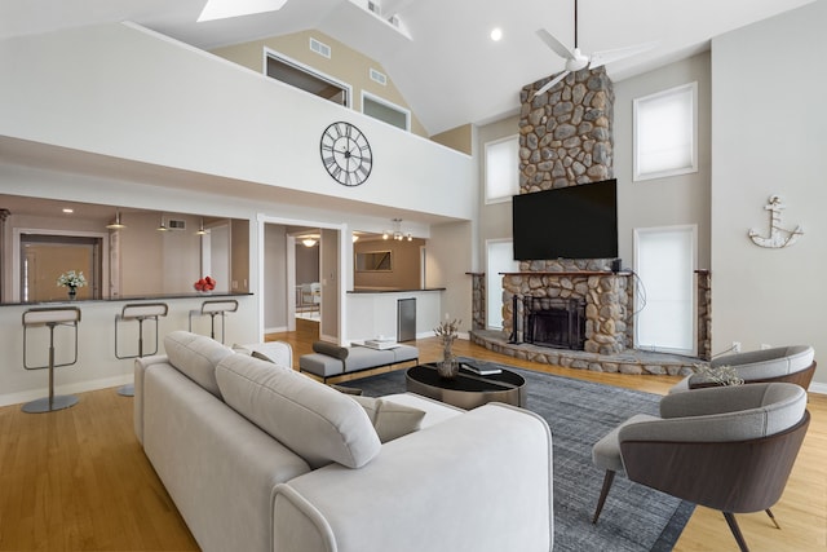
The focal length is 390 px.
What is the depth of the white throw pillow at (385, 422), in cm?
167.4
